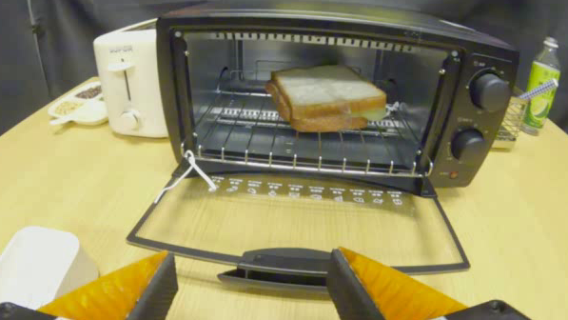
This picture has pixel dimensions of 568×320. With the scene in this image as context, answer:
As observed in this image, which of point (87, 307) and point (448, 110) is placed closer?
point (87, 307)

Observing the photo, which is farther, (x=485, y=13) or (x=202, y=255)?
(x=485, y=13)

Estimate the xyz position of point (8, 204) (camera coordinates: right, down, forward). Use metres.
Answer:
(-0.359, 0.074, 0.288)

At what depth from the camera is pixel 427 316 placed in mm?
88

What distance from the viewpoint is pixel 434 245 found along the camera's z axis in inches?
11.29

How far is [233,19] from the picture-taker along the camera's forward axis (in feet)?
0.816

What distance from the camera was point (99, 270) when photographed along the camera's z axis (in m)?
0.236

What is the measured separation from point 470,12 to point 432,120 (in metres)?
0.675

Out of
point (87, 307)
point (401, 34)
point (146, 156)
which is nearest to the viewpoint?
point (87, 307)

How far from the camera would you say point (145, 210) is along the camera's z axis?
12.39 inches

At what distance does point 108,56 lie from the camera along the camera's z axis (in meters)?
0.370

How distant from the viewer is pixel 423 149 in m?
0.313

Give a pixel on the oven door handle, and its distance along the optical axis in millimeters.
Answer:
[275,263], 237 millimeters

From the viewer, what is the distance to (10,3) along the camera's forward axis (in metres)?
0.571

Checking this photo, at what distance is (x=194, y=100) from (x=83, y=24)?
775 mm

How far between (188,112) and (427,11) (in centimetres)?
72.4

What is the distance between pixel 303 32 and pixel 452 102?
0.164 m

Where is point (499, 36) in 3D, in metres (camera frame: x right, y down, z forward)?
(0.654, -0.399, 0.689)
